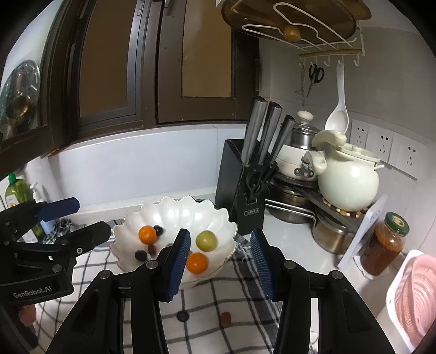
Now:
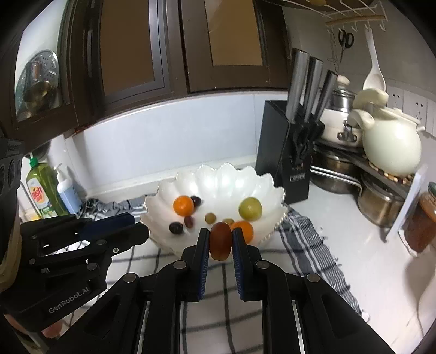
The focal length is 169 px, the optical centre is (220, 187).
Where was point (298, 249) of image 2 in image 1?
[249, 277]
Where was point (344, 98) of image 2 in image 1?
[304, 135]
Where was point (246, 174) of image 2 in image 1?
[204, 207]
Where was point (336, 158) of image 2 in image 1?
[292, 192]
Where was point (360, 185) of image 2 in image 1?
[315, 217]
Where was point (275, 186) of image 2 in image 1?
[229, 220]
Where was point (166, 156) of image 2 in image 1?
[133, 185]
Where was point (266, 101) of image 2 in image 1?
[226, 140]
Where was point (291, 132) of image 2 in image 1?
[245, 174]
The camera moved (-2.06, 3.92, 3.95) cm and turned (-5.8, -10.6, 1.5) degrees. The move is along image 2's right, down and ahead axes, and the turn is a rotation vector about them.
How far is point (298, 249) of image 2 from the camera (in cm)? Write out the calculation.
Match in image 1: (249, 277)
Lens distortion: too large to triangulate
Estimated depth ≈ 26.6 cm
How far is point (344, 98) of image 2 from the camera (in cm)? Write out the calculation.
Match in image 1: (304, 135)
Lens distortion: too large to triangulate
Estimated depth ≈ 28.5 cm
